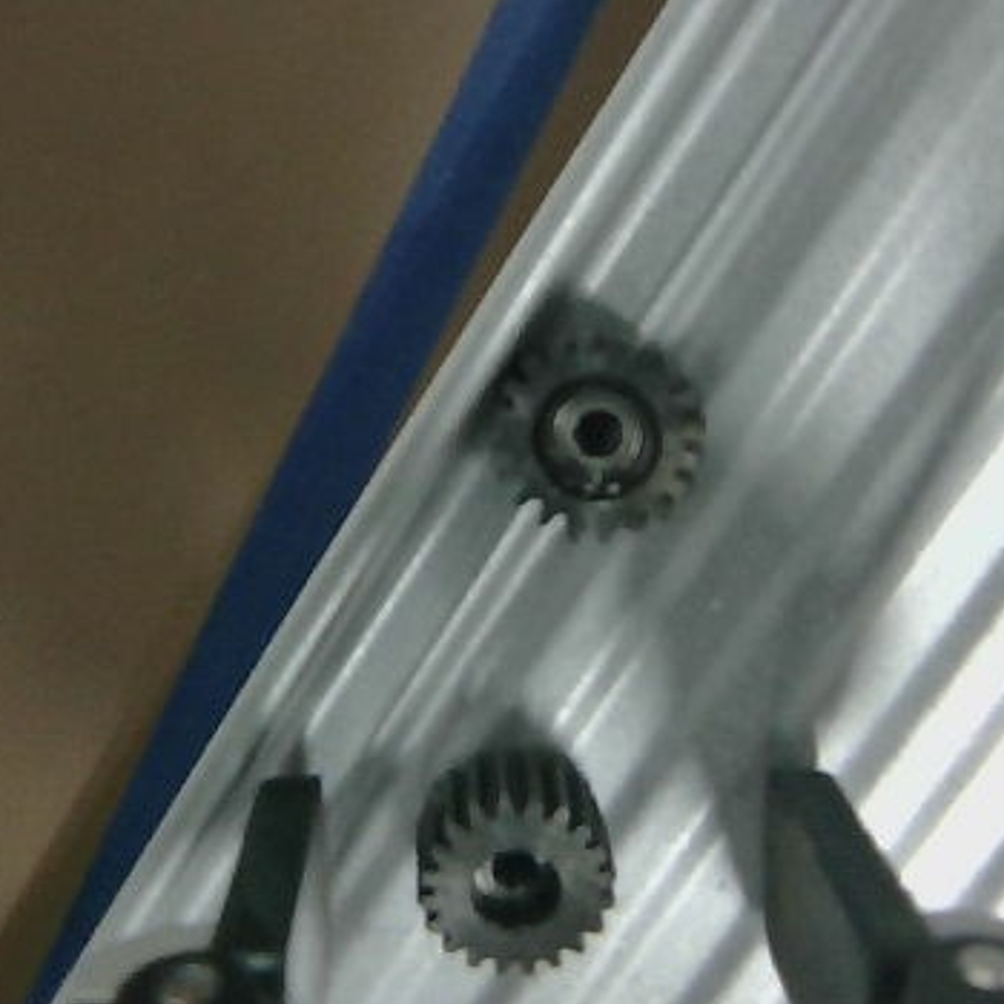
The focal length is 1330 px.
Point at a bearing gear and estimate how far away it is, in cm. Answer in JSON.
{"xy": [512, 847], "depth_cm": 14.2}
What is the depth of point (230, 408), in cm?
15.1
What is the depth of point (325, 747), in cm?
15.3
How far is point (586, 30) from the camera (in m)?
0.142
